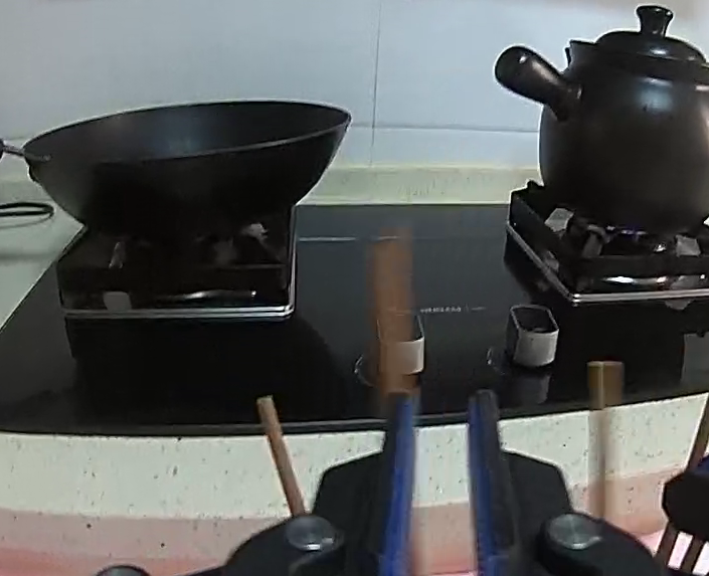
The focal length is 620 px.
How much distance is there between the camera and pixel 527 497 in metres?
0.089

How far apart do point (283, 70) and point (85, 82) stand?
28.3cm

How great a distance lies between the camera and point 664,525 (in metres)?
0.394

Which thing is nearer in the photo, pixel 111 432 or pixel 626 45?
pixel 111 432

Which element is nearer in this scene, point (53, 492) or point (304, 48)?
point (53, 492)

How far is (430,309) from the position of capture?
0.550 metres

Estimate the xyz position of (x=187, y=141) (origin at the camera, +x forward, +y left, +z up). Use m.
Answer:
(0.661, 0.188, 0.160)

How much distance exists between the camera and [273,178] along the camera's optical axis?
481 millimetres

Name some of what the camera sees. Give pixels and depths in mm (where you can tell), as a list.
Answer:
- wok [203,152]
- black clay pot [637,132]: 518 mm

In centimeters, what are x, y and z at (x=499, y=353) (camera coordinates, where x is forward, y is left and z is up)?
(48.3, -11.4, -5.2)

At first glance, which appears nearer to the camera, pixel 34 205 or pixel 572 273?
pixel 572 273

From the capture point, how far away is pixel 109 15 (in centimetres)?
74.6

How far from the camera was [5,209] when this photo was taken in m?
0.770

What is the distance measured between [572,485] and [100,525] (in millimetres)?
284

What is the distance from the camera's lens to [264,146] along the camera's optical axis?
0.440 m

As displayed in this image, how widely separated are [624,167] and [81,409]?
503 millimetres

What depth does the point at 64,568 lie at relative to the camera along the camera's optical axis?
0.361 meters

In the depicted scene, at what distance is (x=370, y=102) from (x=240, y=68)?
186 millimetres
